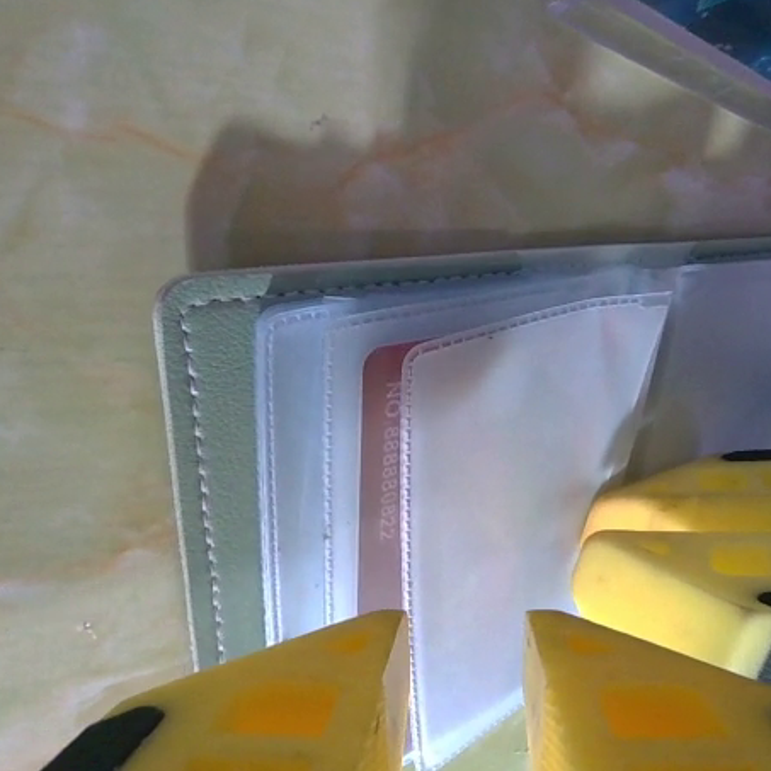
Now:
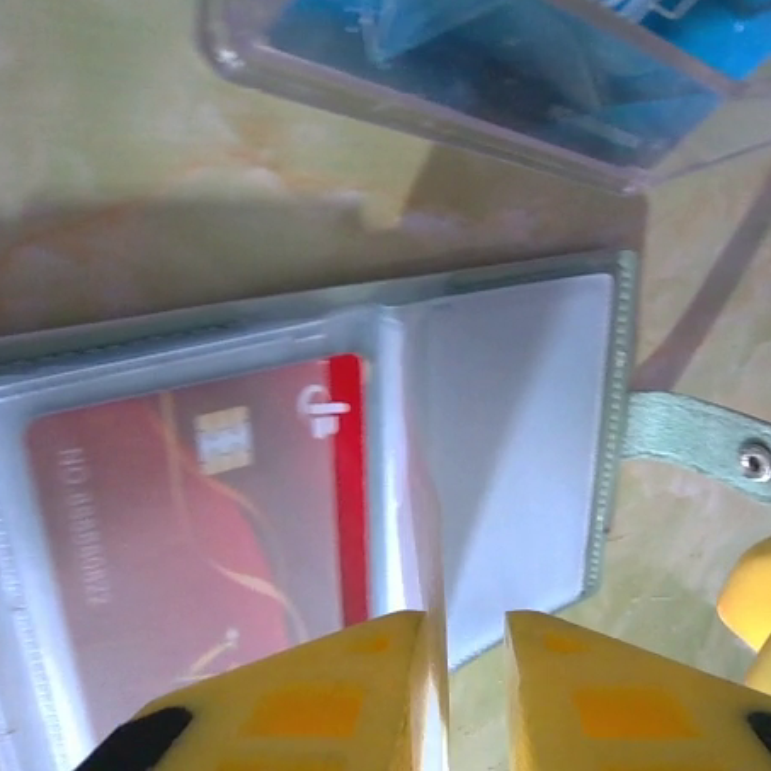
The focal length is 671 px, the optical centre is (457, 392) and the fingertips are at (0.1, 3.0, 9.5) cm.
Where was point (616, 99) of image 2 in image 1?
out of view
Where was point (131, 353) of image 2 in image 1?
[441, 291]
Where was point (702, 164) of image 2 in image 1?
out of view
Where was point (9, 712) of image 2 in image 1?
[287, 626]
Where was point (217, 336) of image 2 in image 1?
[512, 281]
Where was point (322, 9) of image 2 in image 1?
out of view
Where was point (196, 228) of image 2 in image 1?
[505, 166]
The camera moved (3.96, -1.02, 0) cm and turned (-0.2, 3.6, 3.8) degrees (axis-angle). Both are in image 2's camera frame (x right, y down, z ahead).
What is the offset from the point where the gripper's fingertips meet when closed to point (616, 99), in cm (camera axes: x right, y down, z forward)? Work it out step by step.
Match in image 1: out of view, so can't triangulate
Estimated depth ~ 12.6 cm
Right of the camera = (x - centre x) * depth / focal length = (616 - 457) * 12.6 / 671 = 3.0 cm
Down from the camera = (y - centre y) * depth / focal length = (99 - 392) * 12.6 / 671 = -5.5 cm
Offset = (right, down, depth) - fingertips = (3.0, -5.5, 12.6) - (0.1, 3.0, 9.5) = (2.9, -8.5, 3.1) cm
Would the fingertips close on that exact spot? no
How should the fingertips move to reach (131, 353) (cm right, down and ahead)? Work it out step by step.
Match in image 1: (441, 291)
Lens distortion: small
Without the rotation = (441, 291) rotated by (0.2, -3.6, -3.8) degrees = (392, 291)
Disparity in x = 392 - 131 = 261 px
Pixels from centre = 392 - 457 = -65 px
Depth = (focal length * move right - pixels from centre * move ahead) / disparity = (671 * 3.96 - (-65) * 0) / 261 = (2657.16 - 0) / 261 = 2657.16 / 261 = 10.2 cm
Right of the camera = (x - centre x) * depth / focal length = (131 - 457) * 10.2 / 671 = -5.0 cm
Down from the camera = (y - centre y) * depth / focal length = (353 - 392) * 10.2 / 671 = -0.6 cm
Offset = (right, down, depth) - fingertips = (-5.0, -0.6, 10.2) - (0.1, 3.0, 9.5) = (-5.1, -3.6, 0.7) cm
Would the fingertips close on that exact spot? no
